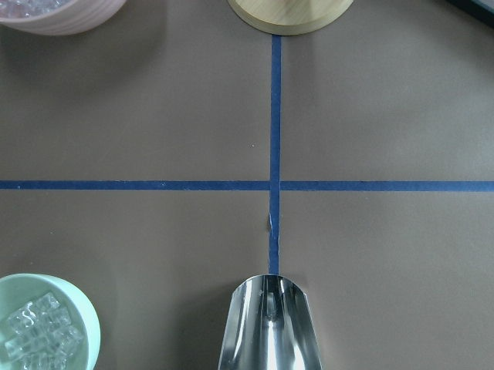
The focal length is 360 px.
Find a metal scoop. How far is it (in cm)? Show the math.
Position in the image: (270, 335)
Opposite edges: (227, 322), (311, 322)
Span in pixels = 311 − 227 = 84 px
Physical span ≈ 7.9 cm
Distance from the camera = focal length × physical span ÷ span in pixels = 360 × 7.9 ÷ 84 = 33.9 cm
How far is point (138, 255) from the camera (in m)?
0.38
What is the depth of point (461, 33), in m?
0.35
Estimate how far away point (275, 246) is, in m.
0.36
